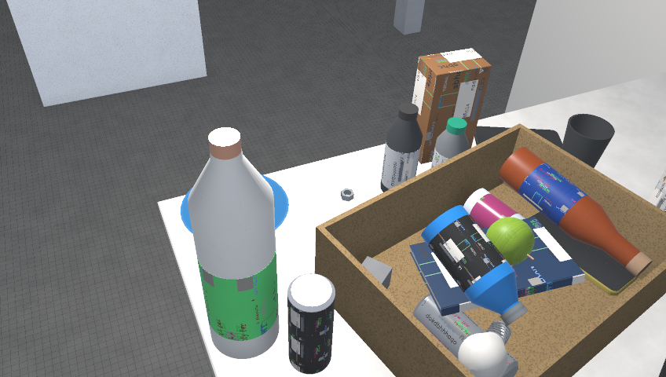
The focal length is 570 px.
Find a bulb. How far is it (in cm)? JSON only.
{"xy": [486, 351], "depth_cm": 62.1}
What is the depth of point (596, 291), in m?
0.81
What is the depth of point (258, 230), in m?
0.58
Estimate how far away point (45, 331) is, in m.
1.48
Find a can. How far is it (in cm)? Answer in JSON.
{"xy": [310, 322], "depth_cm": 62.8}
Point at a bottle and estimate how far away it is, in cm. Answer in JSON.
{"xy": [569, 208], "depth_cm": 79.2}
